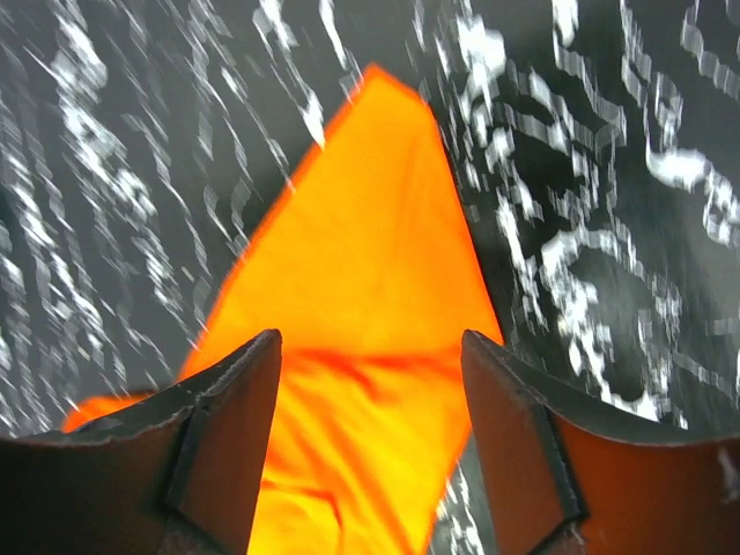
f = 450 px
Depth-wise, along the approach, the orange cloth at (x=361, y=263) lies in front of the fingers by 14 cm.
